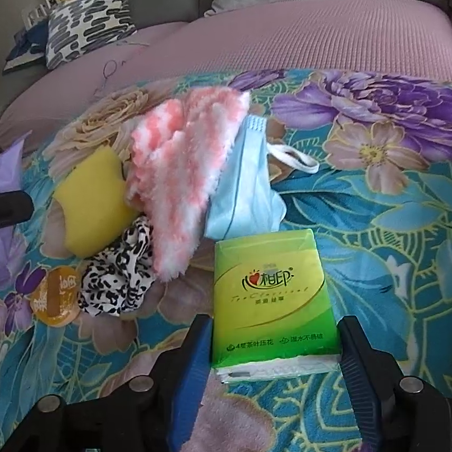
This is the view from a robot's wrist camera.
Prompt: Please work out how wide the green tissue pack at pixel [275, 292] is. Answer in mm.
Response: About 44 millimeters.

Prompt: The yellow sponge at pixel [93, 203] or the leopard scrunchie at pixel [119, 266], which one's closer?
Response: The leopard scrunchie.

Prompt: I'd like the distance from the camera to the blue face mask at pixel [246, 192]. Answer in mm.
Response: About 167 millimeters.

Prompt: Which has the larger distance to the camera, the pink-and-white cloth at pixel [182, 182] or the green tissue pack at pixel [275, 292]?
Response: The pink-and-white cloth.

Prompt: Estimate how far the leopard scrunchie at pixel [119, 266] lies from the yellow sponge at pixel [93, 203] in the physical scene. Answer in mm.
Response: About 112 millimeters.

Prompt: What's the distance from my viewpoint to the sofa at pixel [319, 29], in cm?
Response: About 45.6 centimeters.

